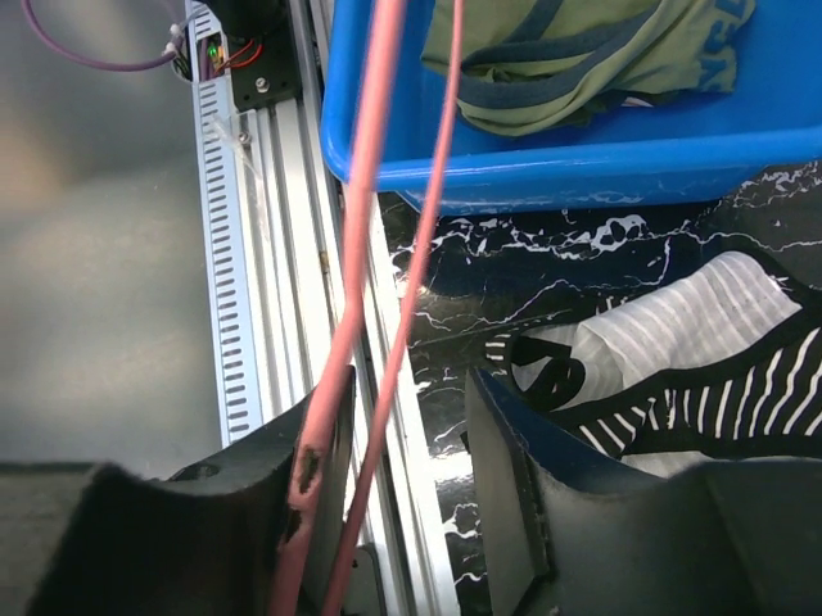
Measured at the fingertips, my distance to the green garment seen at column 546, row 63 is 31.1 cm.
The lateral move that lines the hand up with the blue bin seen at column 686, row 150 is 14.5 cm right.
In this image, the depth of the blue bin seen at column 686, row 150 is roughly 26.4 cm.
